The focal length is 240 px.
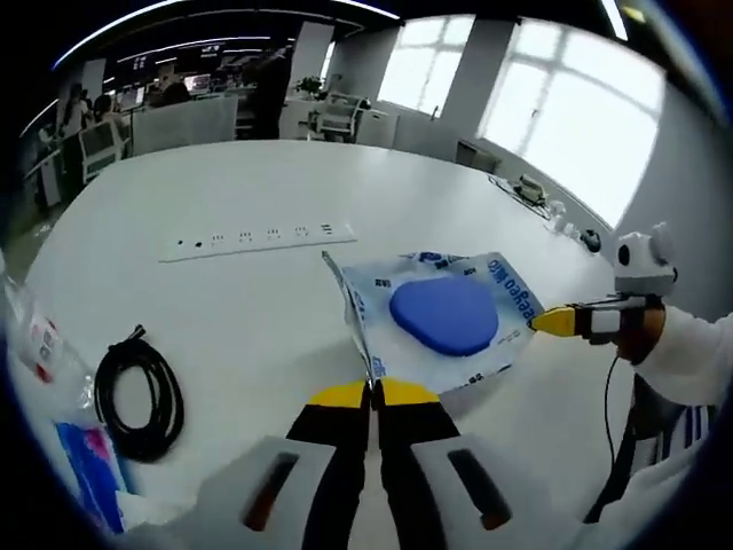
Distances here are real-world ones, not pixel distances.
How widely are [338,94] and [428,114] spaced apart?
1.248m

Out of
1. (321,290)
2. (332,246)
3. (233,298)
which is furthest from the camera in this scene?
(332,246)

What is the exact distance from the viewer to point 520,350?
17.8 cm

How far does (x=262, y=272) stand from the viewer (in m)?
0.268

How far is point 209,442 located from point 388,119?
11.569 ft

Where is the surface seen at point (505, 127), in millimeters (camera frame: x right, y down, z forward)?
(1369, -1507, 1906)

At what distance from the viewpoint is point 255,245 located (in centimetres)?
29.6

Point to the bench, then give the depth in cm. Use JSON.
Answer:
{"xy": [253, 298], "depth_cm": 23.8}

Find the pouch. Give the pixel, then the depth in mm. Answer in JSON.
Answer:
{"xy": [452, 321], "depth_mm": 178}

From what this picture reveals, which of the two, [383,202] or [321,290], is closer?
[321,290]

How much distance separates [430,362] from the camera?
153 mm

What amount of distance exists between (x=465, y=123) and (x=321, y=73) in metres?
4.008

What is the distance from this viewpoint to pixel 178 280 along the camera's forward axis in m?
0.218

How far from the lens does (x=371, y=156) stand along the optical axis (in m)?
0.754

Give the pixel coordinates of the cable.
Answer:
[140, 395]

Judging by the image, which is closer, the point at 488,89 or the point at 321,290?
the point at 321,290

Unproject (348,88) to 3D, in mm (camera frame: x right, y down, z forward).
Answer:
(-565, -4152, 4288)

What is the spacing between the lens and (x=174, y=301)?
198mm

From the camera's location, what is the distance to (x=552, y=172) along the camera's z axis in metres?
1.624

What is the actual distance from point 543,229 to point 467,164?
1.385 meters
